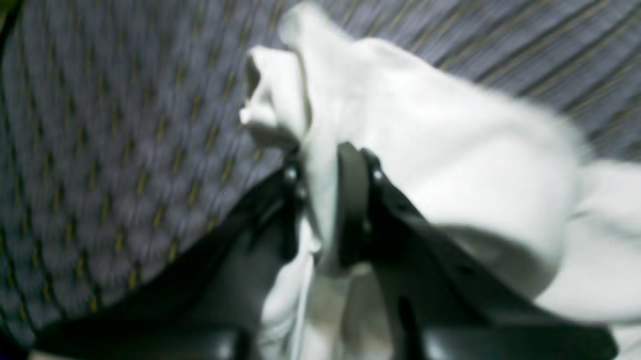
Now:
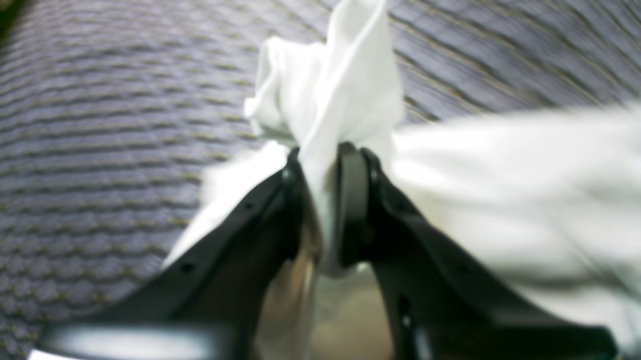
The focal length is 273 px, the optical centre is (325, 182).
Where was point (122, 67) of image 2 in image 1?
out of view
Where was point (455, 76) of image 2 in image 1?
out of view
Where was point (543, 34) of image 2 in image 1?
out of view
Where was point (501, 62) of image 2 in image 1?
out of view
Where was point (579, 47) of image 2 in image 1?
out of view
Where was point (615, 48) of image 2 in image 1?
out of view
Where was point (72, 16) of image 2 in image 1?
out of view
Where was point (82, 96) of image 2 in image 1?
out of view
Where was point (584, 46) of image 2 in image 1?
out of view
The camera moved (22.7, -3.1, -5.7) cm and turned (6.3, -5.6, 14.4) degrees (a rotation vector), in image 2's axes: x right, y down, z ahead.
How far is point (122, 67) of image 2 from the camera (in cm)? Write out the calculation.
In image 1: out of view, so can't triangulate
Depth by eye ≈ 28.9 cm
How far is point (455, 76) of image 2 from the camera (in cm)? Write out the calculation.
In image 1: out of view, so can't triangulate
Depth by eye ≈ 21.5 cm
